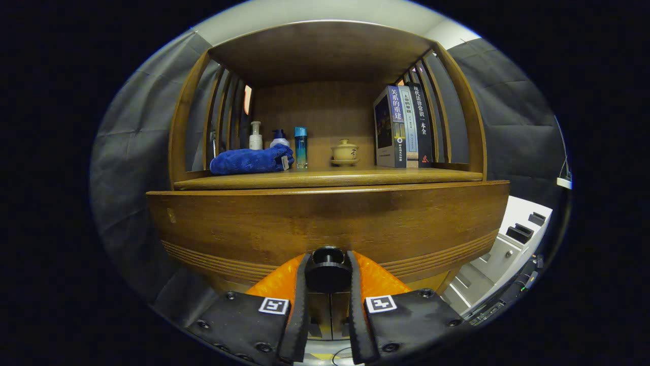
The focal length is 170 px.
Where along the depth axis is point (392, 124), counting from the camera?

35.6 cm

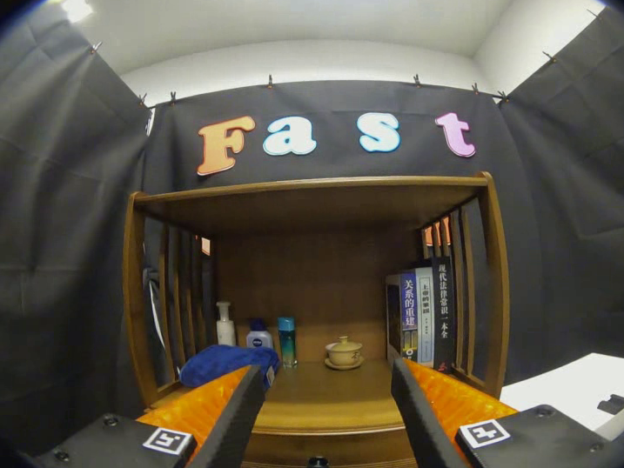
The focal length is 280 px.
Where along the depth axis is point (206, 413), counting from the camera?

9.1 cm

